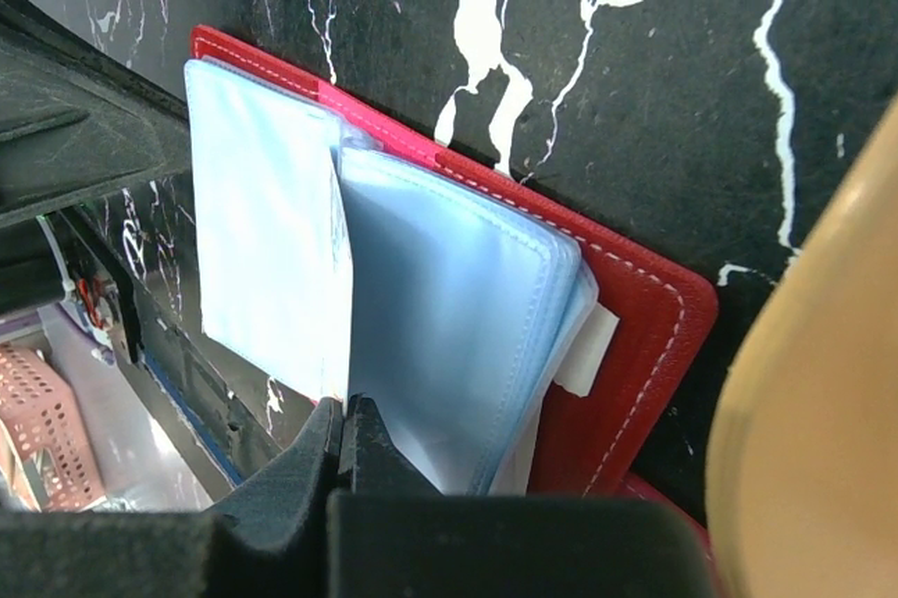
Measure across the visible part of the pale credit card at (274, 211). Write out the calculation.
Physical size ~ 8.8 cm
Opposite edges: (266, 86), (286, 386)
Size in the image = sqrt((286 - 266)**2 + (386 - 86)**2) = 301 px
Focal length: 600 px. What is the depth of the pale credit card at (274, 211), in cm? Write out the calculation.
Depth = focal length * physical size / size in the image = 600 * 8.8 / 301 = 17.5 cm
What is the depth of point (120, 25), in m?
0.225
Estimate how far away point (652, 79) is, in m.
0.086
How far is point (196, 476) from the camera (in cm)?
37.2
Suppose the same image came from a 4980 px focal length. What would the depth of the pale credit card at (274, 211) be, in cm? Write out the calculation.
Depth = focal length * physical size / size in the image = 4980 * 8.8 / 301 = 145.6 cm
